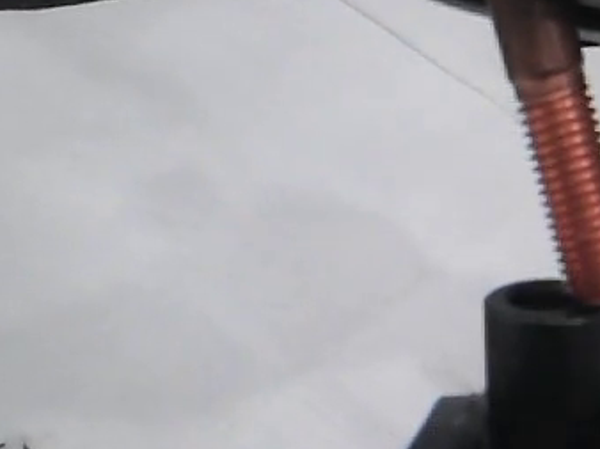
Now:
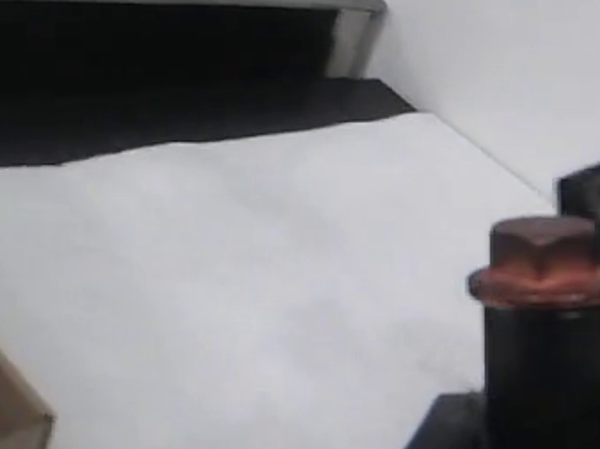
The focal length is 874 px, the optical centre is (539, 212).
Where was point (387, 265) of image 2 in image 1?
[263, 133]
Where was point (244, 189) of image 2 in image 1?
[93, 58]
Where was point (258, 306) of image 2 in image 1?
[122, 181]
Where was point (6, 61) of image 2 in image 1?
out of view
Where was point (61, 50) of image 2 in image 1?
out of view
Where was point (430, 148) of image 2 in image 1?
[300, 9]
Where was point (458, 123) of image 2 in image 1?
out of view
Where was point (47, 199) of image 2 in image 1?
out of view
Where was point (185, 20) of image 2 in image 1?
out of view
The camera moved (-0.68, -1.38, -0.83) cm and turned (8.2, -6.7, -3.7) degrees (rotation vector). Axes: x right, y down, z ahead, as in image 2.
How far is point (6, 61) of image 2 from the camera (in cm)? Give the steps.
Match in image 1: out of view, so can't triangulate
Depth by eye ≈ 56.6 cm
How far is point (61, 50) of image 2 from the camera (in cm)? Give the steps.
Match in image 1: out of view, so can't triangulate
Depth by eye ≈ 59.2 cm
